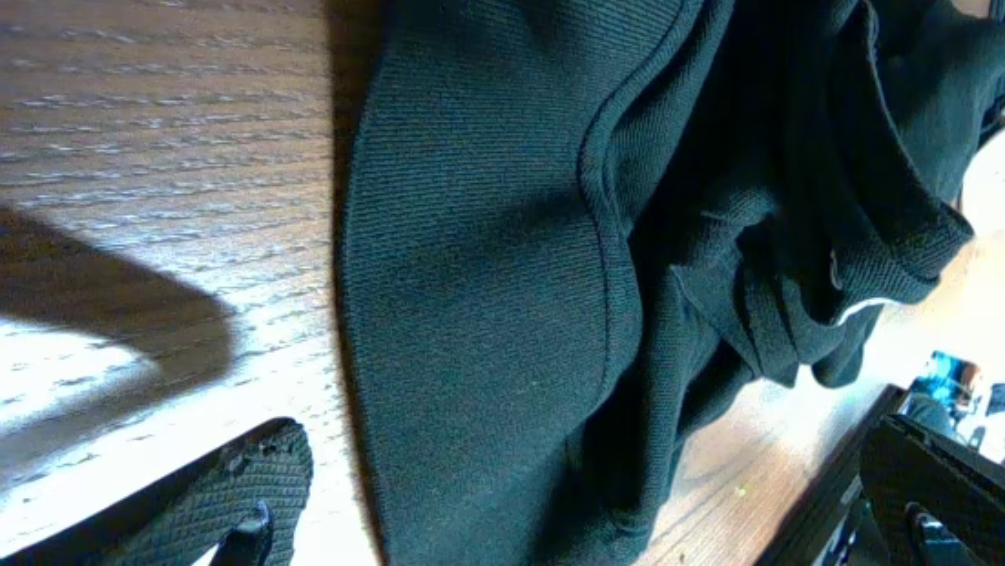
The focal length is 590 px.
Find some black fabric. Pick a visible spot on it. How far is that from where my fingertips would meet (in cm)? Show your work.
Where the fingertips would meet: pixel (581, 448), depth ≈ 9.5 cm
Black fabric: pixel (602, 221), depth ≈ 14.6 cm
Forward = object depth - fingertip depth = 14.6 - 9.5 = 5.1 cm
Right of the fingertips ≈ 0.5 cm
Down from the fingertips ≈ -3.8 cm
Distance = √(forward² + right² + down²) = √(5.1² + 0.5² + (-3.8)²) = 6.4 cm
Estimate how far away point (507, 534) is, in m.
0.170
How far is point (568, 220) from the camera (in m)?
0.141
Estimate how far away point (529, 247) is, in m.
0.134
